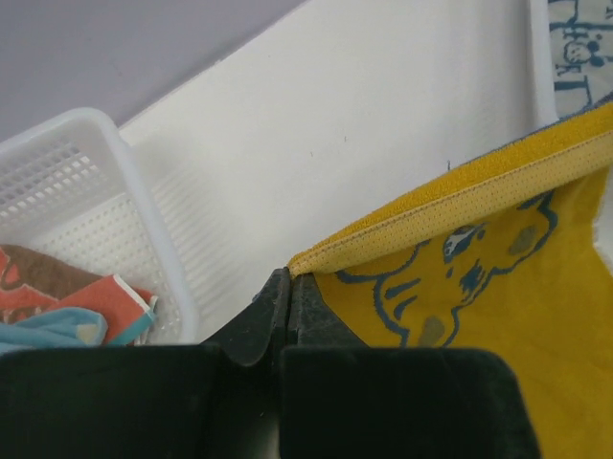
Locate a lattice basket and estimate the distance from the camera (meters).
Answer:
(144, 220), 0.311 meters

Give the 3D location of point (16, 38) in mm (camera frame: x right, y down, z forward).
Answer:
(-259, -174, 329)

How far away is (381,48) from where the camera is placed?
1.512ft

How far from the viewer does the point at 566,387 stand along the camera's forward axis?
0.824 feet

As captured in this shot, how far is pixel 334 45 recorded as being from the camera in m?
0.469

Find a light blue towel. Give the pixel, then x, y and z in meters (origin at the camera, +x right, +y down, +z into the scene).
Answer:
[48, 330], at (-0.235, 0.086, 0.334)

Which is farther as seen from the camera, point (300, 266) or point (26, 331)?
point (26, 331)

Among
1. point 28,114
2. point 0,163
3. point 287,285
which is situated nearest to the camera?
point 287,285

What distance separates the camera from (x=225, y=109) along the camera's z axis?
45.8cm

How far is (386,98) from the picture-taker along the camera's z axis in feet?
1.439

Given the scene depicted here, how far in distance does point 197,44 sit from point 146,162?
0.156 meters

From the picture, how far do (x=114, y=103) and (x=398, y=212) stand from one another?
43.0cm

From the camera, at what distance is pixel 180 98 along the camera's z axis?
47.1 cm

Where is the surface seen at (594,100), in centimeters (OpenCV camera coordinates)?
(27.4, -12.9, 35.6)

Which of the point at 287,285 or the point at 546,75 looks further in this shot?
the point at 546,75

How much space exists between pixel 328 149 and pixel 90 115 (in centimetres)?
24.0

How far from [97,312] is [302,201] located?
0.759 feet

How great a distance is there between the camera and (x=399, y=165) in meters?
0.412

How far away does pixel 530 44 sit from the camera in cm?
33.8

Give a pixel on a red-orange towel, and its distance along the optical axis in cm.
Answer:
(57,287), 39.5 cm
